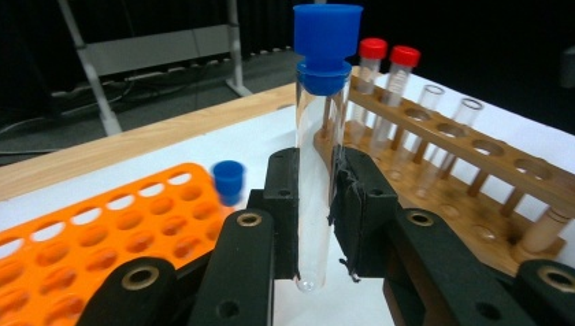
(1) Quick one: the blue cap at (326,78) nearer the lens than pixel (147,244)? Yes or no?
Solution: Yes
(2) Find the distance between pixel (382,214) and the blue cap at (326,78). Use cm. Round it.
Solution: 3
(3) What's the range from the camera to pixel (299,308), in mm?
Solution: 207
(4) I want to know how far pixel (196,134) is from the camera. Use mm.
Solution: 410
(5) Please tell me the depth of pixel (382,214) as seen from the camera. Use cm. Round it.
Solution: 7
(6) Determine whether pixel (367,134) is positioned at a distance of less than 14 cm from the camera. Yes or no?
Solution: No
